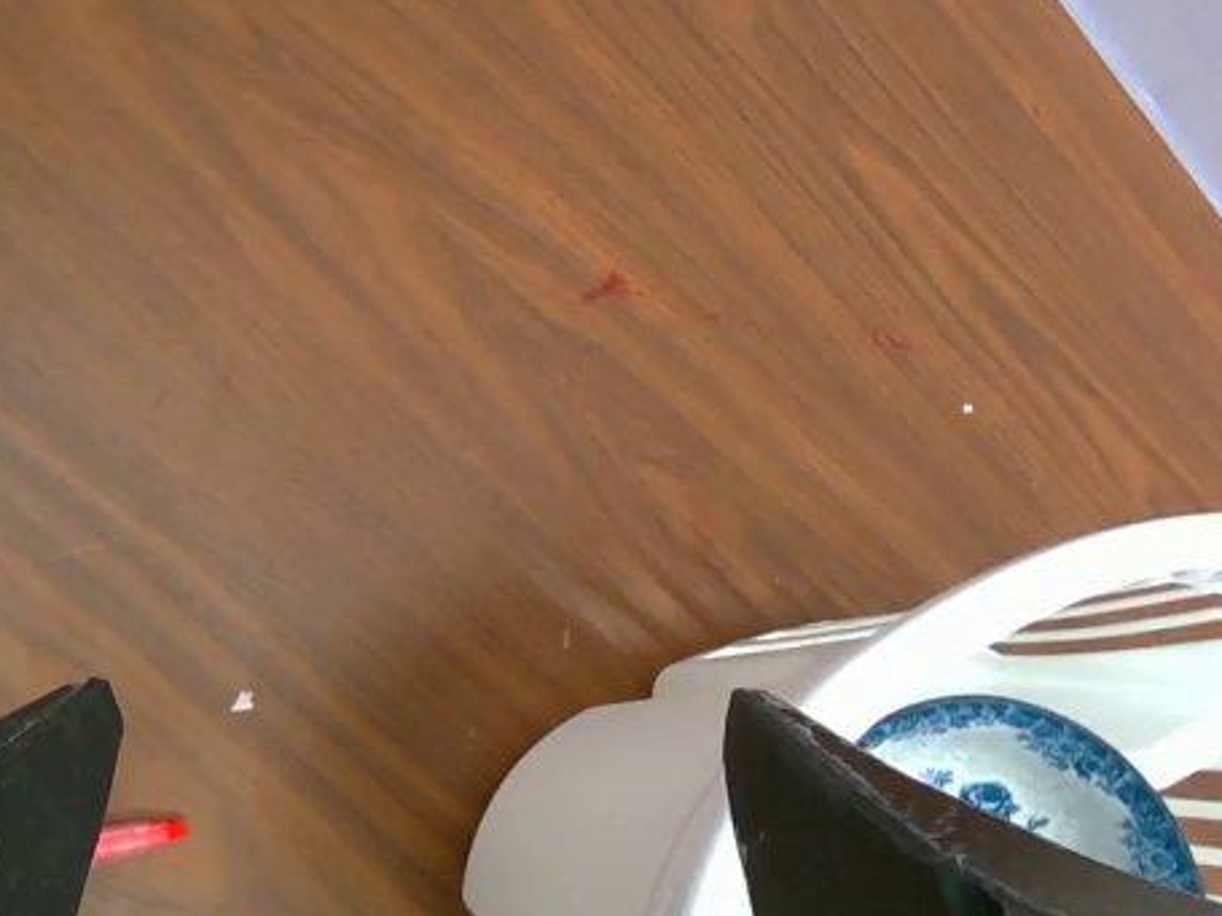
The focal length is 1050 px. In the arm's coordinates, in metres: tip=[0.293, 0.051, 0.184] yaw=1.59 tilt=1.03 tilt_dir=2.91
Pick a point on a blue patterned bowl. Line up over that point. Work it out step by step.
Blue patterned bowl: pixel (1021, 761)
Spot straight below the gripper: (210, 698)
Error right in the image ≈ 0.240 m
Error up in the image ≈ -0.020 m
Image right, in the arm's axes = (cos(yaw), sin(yaw)) = (cos(1.59), sin(1.59)) = (-0.019, 1.000)
Image up, in the arm's axes = (-sin(yaw), cos(yaw)) = (-1.000, -0.019)
Move = error right × image right + error up × image up = 0.240 × (-0.019, 1.000) + (-0.020) × (-1.000, -0.019) = (0.015, 0.240) m
Target = tip + move = (0.293, 0.051) + (0.015, 0.240) = (0.308, 0.291) m
Distance to move = √(0.015² + 0.240²) = 0.240 m
Lined up before the move (within 0.02 m)? 0.240 ≥ 0.02, so no
